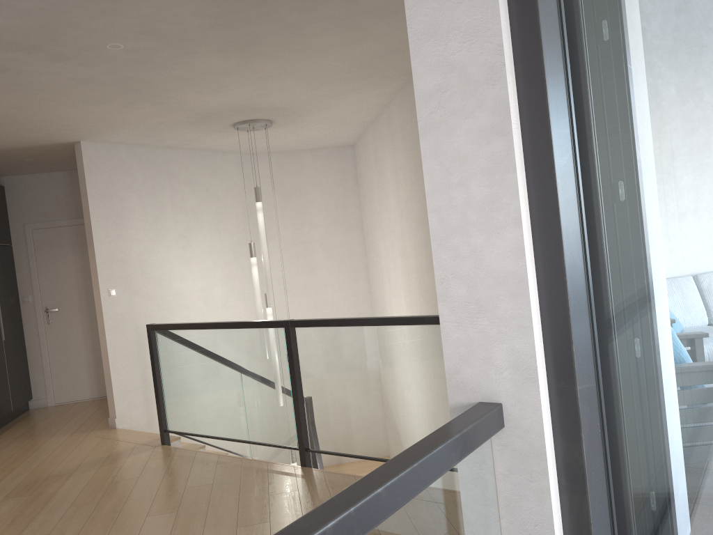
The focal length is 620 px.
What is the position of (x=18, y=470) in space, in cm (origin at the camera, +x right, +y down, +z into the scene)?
(-265, 159, 484)

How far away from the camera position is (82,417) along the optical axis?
642 centimetres

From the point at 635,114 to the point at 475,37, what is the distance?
0.34 metres

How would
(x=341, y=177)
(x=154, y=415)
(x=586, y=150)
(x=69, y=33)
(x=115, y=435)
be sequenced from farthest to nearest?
(x=341, y=177) → (x=154, y=415) → (x=115, y=435) → (x=69, y=33) → (x=586, y=150)

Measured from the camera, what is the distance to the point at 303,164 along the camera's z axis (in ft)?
25.0

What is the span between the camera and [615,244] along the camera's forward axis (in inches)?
48.7

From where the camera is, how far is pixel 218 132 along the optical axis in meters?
6.01

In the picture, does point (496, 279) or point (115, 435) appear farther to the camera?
point (115, 435)

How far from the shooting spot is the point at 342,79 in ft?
15.2

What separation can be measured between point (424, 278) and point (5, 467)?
372cm

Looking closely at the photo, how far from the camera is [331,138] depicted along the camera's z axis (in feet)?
23.1

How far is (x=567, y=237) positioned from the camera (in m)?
1.20

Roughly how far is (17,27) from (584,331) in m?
3.07

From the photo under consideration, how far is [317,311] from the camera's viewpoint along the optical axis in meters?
7.68

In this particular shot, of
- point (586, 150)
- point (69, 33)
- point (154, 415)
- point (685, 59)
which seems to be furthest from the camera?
point (154, 415)

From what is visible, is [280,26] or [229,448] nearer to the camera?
[280,26]

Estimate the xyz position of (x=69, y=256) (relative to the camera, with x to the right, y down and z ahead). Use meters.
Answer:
(-3.36, -0.13, 7.21)

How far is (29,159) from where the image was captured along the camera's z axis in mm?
6299

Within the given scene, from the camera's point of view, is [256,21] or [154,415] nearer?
[256,21]

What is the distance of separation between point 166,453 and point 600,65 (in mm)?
4512

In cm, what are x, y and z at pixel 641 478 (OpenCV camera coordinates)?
(58, 43, 125)

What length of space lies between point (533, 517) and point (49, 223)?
7.20 metres

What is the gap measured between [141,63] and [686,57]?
3362 mm
